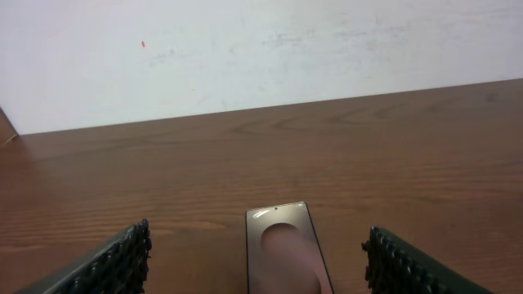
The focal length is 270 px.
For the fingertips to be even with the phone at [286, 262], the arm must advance 12 cm.
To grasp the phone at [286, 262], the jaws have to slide right.
